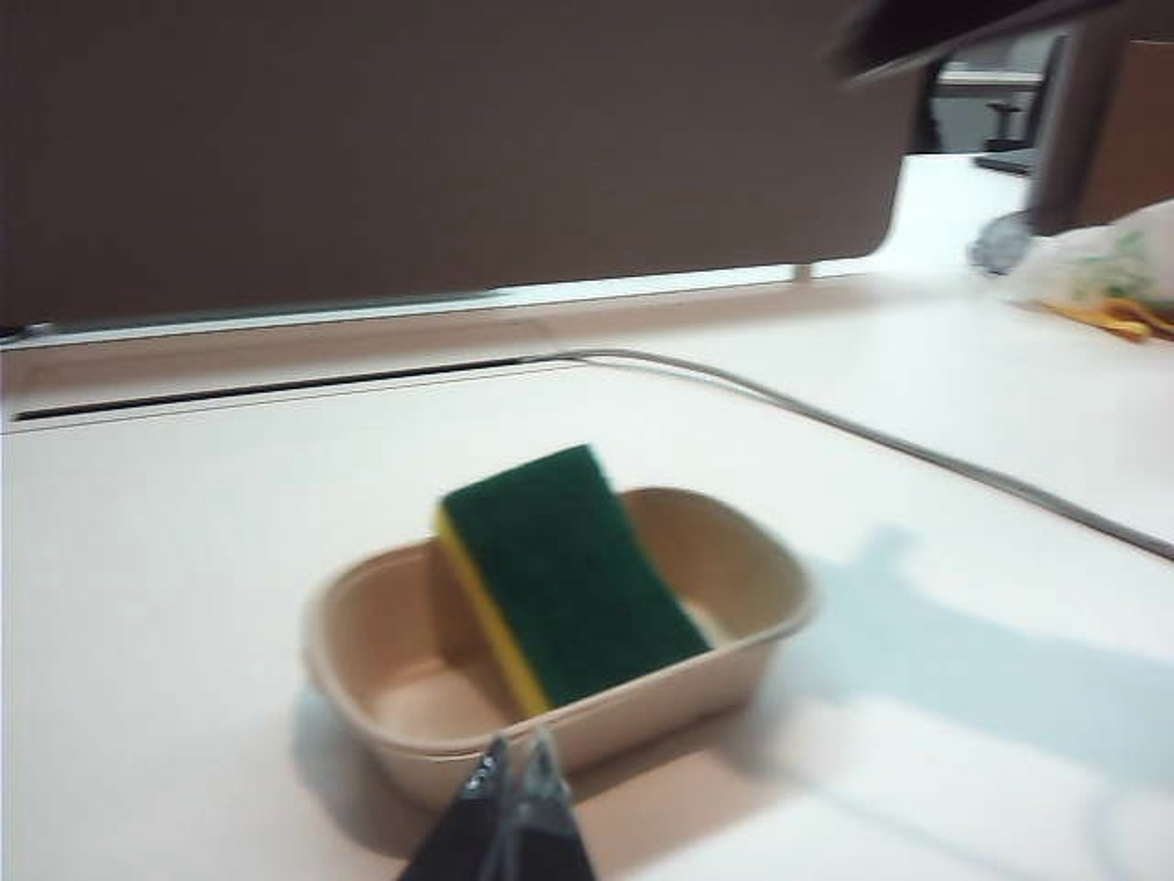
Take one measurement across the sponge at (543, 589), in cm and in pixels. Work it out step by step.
True size ≈ 6.7 cm
Endpoints: (479, 621), (639, 543)
Size in pixels = √((639 - 479)² + (621 - 543)²) = 178 px
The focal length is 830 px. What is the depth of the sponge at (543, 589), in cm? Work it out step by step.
Distance from the camera = focal length × true size / size in pixels = 830 × 6.7 / 178 = 31.2 cm
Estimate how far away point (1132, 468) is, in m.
0.514
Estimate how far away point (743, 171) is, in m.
0.746
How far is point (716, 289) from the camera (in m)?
0.818
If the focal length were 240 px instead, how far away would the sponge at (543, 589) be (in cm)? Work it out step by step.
Distance from the camera = focal length × true size / size in pixels = 240 × 6.7 / 178 = 9.0 cm
